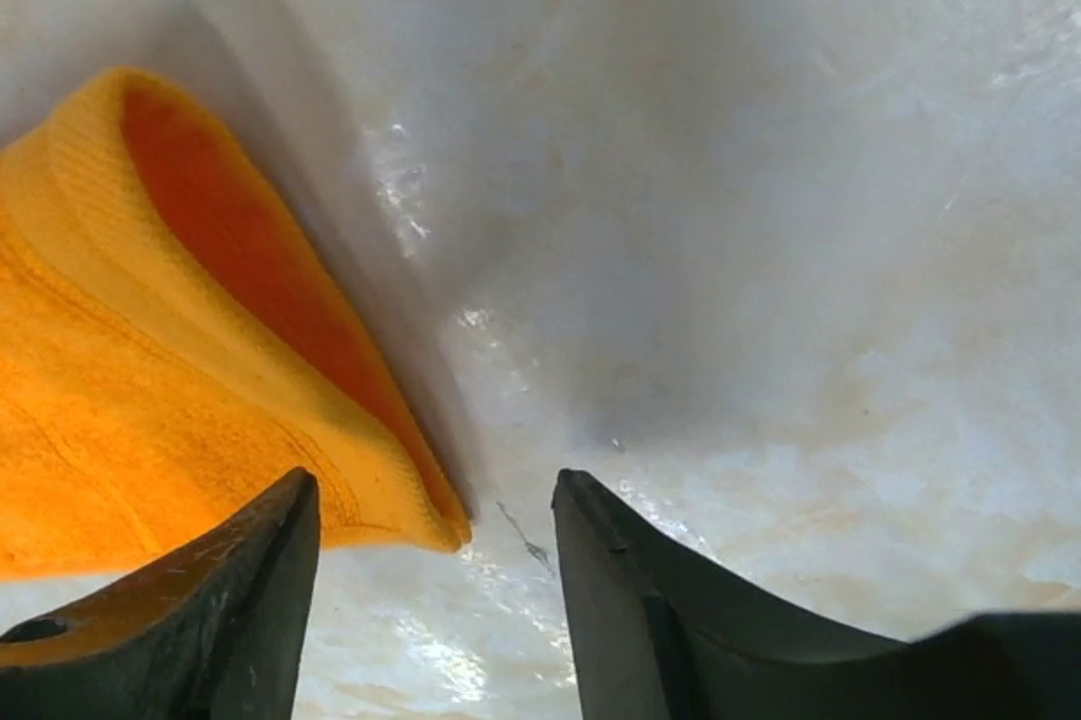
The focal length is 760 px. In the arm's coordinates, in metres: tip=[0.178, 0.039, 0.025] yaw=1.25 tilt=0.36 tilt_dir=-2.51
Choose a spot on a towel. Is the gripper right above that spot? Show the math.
Towel: pixel (39, 358)
Going straight down, the gripper lands at: (470, 418)
Error right in the picture: about -0.102 m
Error up in the picture: about 0.000 m
Picture right, in the arm's axes = (cos(yaw), sin(yaw)) = (cos(1.25), sin(1.25)) = (0.315, 0.949)
Picture up, in the arm's axes = (-sin(yaw), cos(yaw)) = (-0.949, 0.315)
Move = error right * picture right + error up * picture up = -0.102 * (0.315, 0.949) + 0.000 * (-0.949, 0.315) = (-0.032, -0.097) m
Goal = tip + move = (0.178, 0.039) + (-0.032, -0.097) = (0.146, -0.058) m
Distance to move = sqrt((-0.032)^2 + (-0.097)^2) = 0.102 m
Lined up (within 0.02 m)? 0.102 >= 0.02, so no
